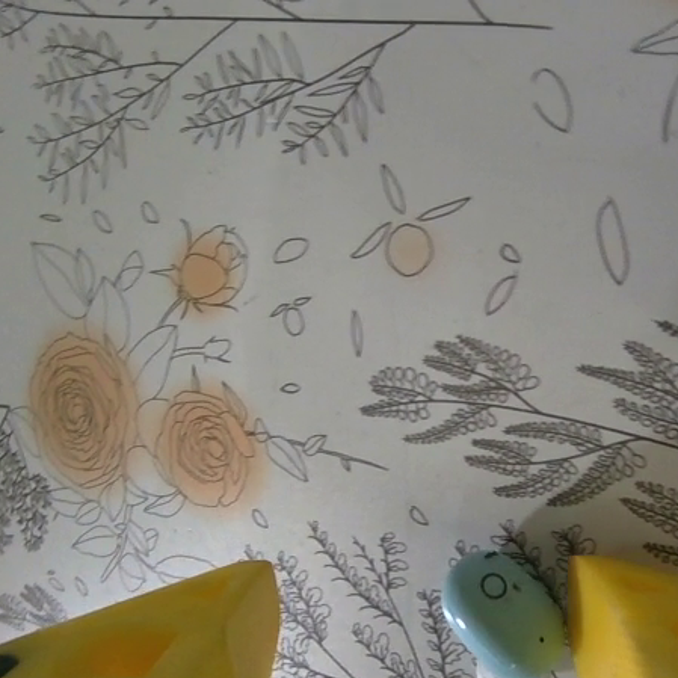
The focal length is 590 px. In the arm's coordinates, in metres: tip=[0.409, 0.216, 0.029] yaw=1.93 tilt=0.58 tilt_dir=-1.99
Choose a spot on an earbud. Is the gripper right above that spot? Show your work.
Earbud: at (499, 610)
Going straight down, the gripper lands at: (445, 564)
Error right in the picture ≈ 0.011 m
Error up in the picture ≈ -0.004 m
Picture right, in the arm's axes = (cos(yaw), sin(yaw)) = (cos(1.93), sin(1.93)) = (-0.352, 0.936)
Picture up, in the arm's axes = (-sin(yaw), cos(yaw)) = (-0.936, -0.352)
Move = error right × picture right + error up × picture up = 0.011 × (-0.352, 0.936) + (-0.004) × (-0.936, -0.352) = (0.000, 0.012) m
Goal = tip + move = (0.409, 0.216) + (0.000, 0.012) = (0.409, 0.228) m
Distance to move = √(0.000² + 0.012²) = 0.012 m
Lined up (within 0.02 m)? 0.012 < 0.02, so yes
